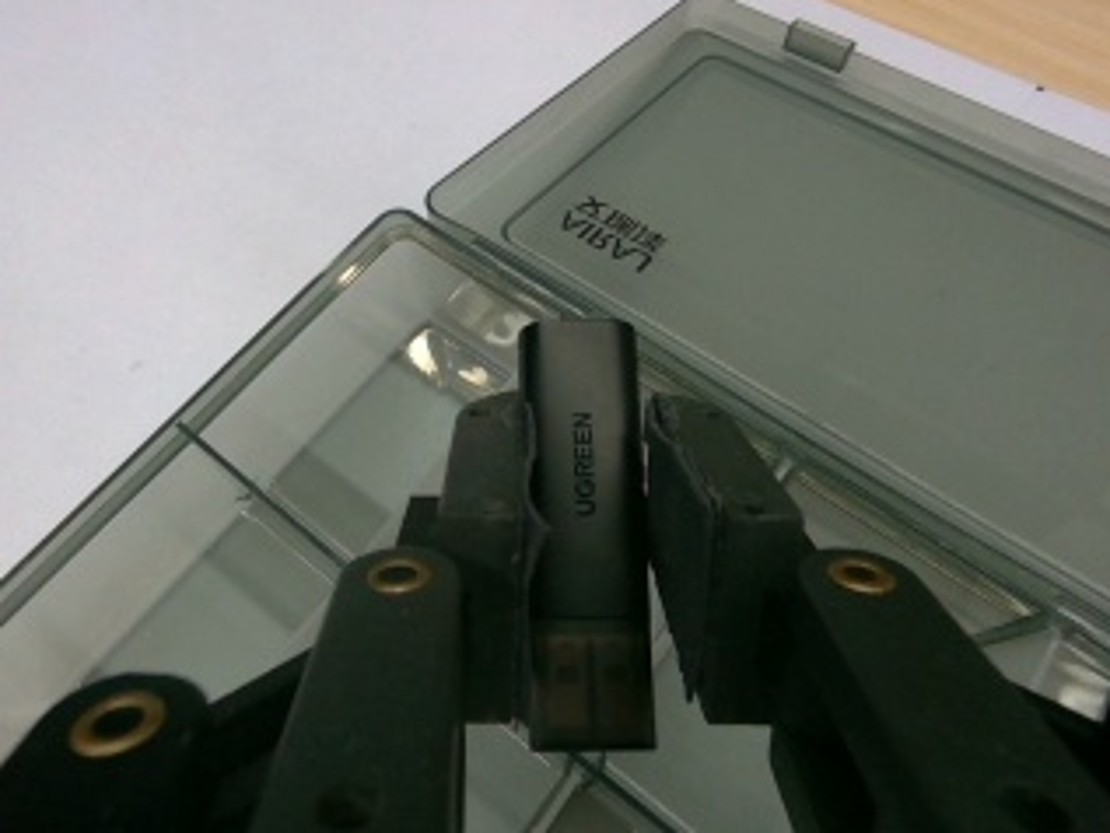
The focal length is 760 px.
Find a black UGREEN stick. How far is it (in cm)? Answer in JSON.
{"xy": [583, 519], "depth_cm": 8.8}
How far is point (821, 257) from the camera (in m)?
0.198
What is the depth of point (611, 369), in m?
0.095
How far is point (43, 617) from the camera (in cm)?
14.0
